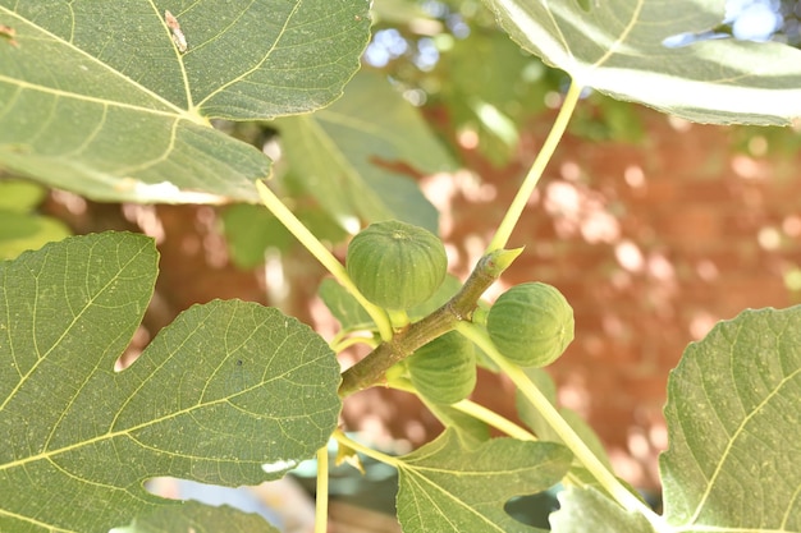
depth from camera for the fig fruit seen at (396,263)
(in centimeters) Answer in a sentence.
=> In this image, the depth of the fig fruit seen at (396,263) is roughly 46.1 cm.
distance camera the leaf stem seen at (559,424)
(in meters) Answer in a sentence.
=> Looking through the camera, the leaf stem seen at (559,424) is about 0.475 m away.
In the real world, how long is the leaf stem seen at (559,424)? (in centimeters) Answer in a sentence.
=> The estimate for the length of the leaf stem seen at (559,424) is 9.6 cm.
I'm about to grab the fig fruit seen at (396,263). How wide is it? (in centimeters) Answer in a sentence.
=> The span of the fig fruit seen at (396,263) from edge to edge is 3.5 cm.
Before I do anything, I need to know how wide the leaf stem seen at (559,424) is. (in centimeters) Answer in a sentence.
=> For the leaf stem seen at (559,424), the width is 0.4 cm.
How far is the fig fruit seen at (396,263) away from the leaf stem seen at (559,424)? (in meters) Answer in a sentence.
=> The distance of the fig fruit seen at (396,263) from the leaf stem seen at (559,424) is about 0.082 m.
